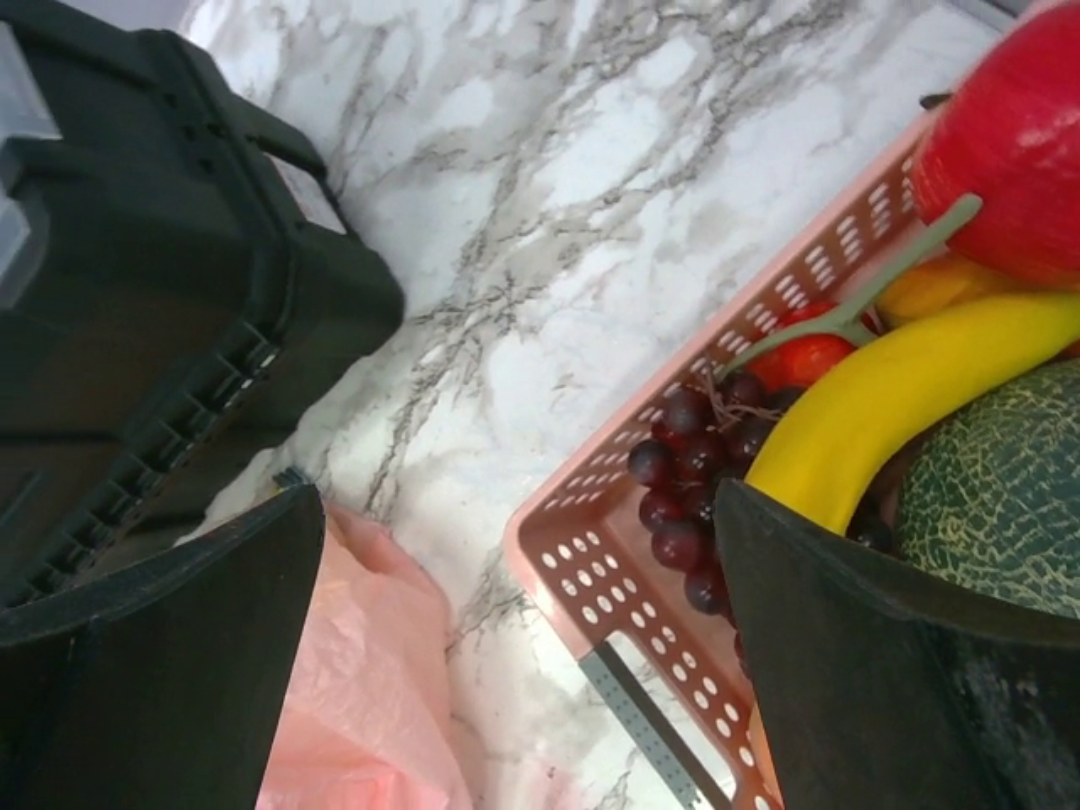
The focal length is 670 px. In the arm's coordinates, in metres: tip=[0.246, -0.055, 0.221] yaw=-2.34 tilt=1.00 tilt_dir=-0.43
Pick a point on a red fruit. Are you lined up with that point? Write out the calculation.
Red fruit: pixel (1003, 142)
Where the gripper would land if lowered straight down: (680, 471)
Offset right in the picture ~ 0.106 m
Offset up in the picture ~ 0.094 m
Picture right, in the arm's axes = (cos(yaw), sin(yaw)) = (cos(-2.34), sin(-2.34)) = (-0.696, -0.718)
Picture up, in the arm's axes = (-sin(yaw), cos(yaw)) = (0.718, -0.696)
Move = offset right * picture right + offset up * picture up = 0.106 * (-0.696, -0.718) + 0.094 * (0.718, -0.696) = (-0.006, -0.142) m
Goal = tip + move = (0.246, -0.055) + (-0.006, -0.142) = (0.240, -0.197) m
Distance to move = sqrt((-0.006)**2 + (-0.142)**2) = 0.142 m
Lined up (within 0.02 m)? 0.142 >= 0.02, so no
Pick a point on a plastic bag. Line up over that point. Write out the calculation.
Plastic bag: pixel (361, 743)
Where the gripper would land if lowered straight down: (680, 471)
Offset right in the picture ~ -0.171 m
Offset up in the picture ~ -0.142 m
Picture right, in the arm's axes = (cos(yaw), sin(yaw)) = (cos(-2.34), sin(-2.34)) = (-0.696, -0.718)
Picture up, in the arm's axes = (-sin(yaw), cos(yaw)) = (0.718, -0.696)
Move = offset right * picture right + offset up * picture up = -0.171 * (-0.696, -0.718) + (-0.142) * (0.718, -0.696) = (0.017, 0.222) m
Goal = tip + move = (0.246, -0.055) + (0.017, 0.222) = (0.263, 0.167) m
Distance to move = sqrt(0.017**2 + 0.222**2) = 0.223 m
Lined up before moving (within 0.02 m)? 0.223 >= 0.02, so no
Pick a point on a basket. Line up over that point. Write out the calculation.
Basket: pixel (579, 557)
Where the gripper would land if lowered straight down: (680, 471)
Offset right in the picture ~ -0.058 m
Offset up in the picture ~ -0.042 m
Picture right, in the arm's axes = (cos(yaw), sin(yaw)) = (cos(-2.34), sin(-2.34)) = (-0.696, -0.718)
Picture up, in the arm's axes = (-sin(yaw), cos(yaw)) = (0.718, -0.696)
Move = offset right * picture right + offset up * picture up = -0.058 * (-0.696, -0.718) + (-0.042) * (0.718, -0.696) = (0.010, 0.071) m
Goal = tip + move = (0.246, -0.055) + (0.010, 0.071) = (0.256, 0.016) m
Distance to move = sqrt(0.010**2 + 0.071**2) = 0.072 m
Lined up before moving (within 0.02 m)? 0.072 >= 0.02, so no
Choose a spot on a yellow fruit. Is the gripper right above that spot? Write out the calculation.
Yellow fruit: pixel (920, 372)
Where the gripper would land if lowered straight down: (680, 471)
Offset right in the picture ~ 0.084 m
Offset up in the picture ~ 0.033 m
Picture right, in the arm's axes = (cos(yaw), sin(yaw)) = (cos(-2.34), sin(-2.34)) = (-0.696, -0.718)
Picture up, in the arm's axes = (-sin(yaw), cos(yaw)) = (0.718, -0.696)
Move = offset right * picture right + offset up * picture up = 0.084 * (-0.696, -0.718) + 0.033 * (0.718, -0.696) = (-0.035, -0.083) m
Goal = tip + move = (0.246, -0.055) + (-0.035, -0.083) = (0.211, -0.138) m
Distance to move = sqrt((-0.035)**2 + (-0.083)**2) = 0.090 m
Lined up (within 0.02 m)? 0.090 >= 0.02, so no
